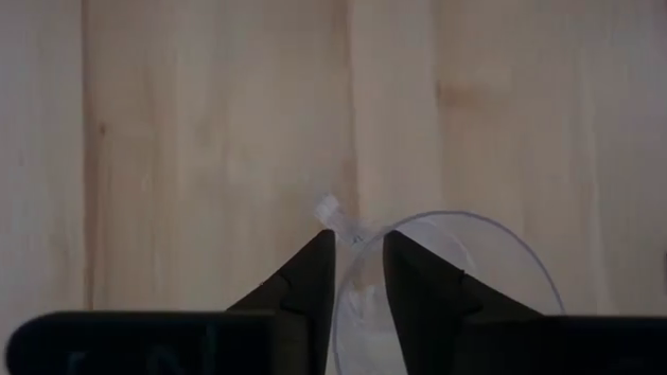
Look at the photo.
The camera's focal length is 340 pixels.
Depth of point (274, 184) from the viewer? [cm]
17.6 centimeters.
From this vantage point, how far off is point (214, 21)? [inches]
7.1 inches.
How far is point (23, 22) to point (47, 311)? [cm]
14.3 centimeters.
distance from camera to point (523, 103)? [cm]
19.2 centimeters.
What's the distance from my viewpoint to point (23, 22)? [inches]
6.7 inches.
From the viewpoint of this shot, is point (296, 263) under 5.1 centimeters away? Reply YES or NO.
NO.
